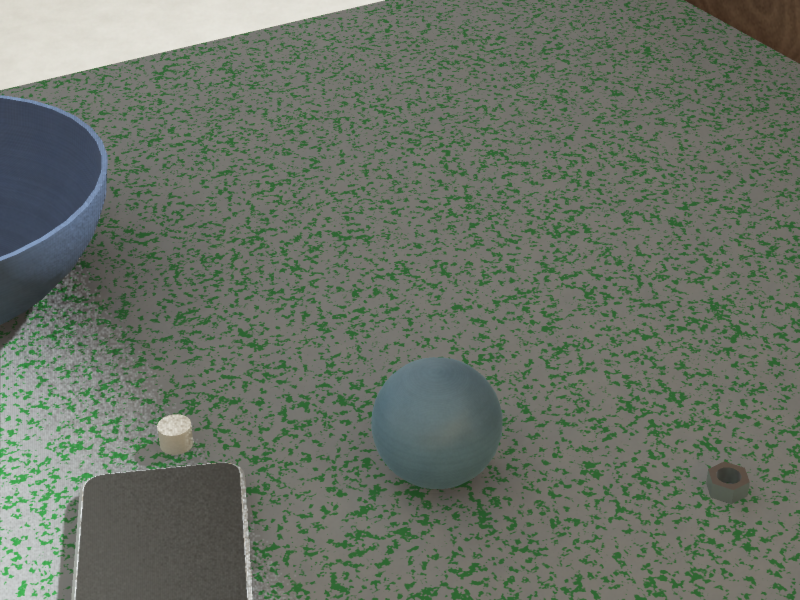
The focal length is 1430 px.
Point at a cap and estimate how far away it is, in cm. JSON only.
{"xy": [175, 434], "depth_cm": 64.2}
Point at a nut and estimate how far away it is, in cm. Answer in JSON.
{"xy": [729, 476], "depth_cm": 62.4}
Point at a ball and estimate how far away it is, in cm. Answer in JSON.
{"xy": [436, 423], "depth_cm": 59.1}
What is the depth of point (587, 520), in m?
0.609
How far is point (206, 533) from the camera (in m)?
0.594
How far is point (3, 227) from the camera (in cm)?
79.3
